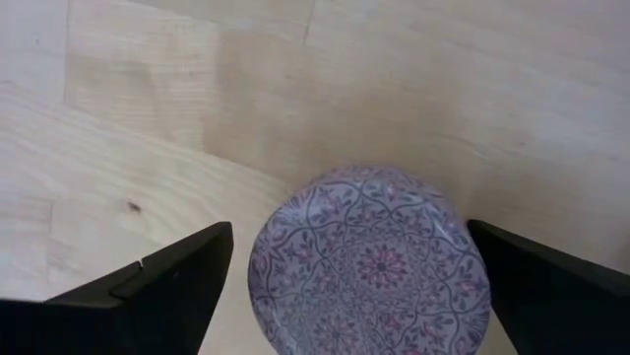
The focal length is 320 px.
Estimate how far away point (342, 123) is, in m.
0.12
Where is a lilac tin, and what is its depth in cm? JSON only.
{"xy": [369, 260], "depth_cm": 7.8}
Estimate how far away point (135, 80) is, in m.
0.13
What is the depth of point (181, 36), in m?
0.12
